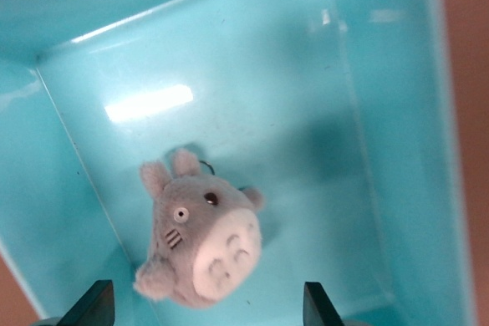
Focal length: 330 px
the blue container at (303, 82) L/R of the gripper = Right.
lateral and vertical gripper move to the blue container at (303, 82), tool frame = Right 65 mm, then up 126 mm.
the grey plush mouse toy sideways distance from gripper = Left 5 mm.
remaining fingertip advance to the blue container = 86 mm.
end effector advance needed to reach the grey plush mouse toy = 39 mm.
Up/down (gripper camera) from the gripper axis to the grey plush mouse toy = Up.
